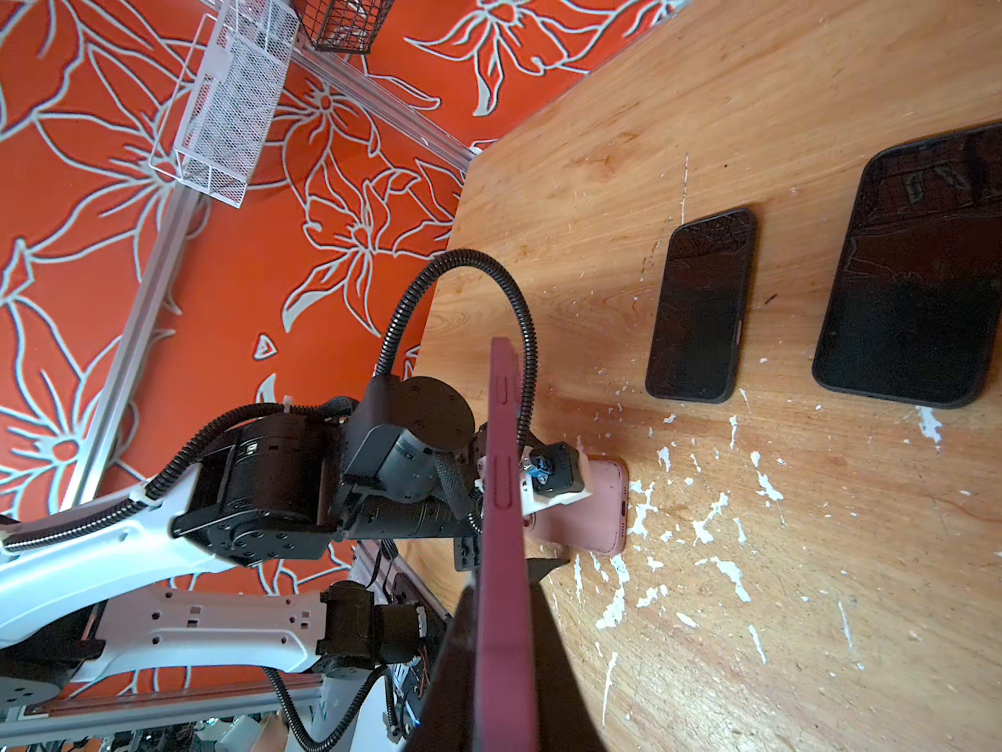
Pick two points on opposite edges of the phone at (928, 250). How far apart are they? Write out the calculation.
Physical span ≈ 15.0 cm
Edges: (891, 399), (959, 131)
Apparent span = sqrt((959 - 891)^2 + (399 - 131)^2) = 276 px
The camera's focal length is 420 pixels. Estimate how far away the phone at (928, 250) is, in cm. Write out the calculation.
Distance = focal length * physical span / apparent span = 420 * 15.0 / 276 = 22.8 cm
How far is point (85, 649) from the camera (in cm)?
33.6
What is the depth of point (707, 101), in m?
0.41
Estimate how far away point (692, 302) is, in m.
0.35
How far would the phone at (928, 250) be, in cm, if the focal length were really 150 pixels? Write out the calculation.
Distance = focal length * physical span / apparent span = 150 * 15.0 / 276 = 8.2 cm
